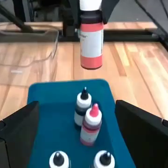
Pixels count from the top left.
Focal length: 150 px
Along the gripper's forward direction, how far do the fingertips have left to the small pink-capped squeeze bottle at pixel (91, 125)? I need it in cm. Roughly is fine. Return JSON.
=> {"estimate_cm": 12}
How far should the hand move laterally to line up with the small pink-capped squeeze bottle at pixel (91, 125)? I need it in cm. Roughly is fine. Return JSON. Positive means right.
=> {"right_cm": 3}
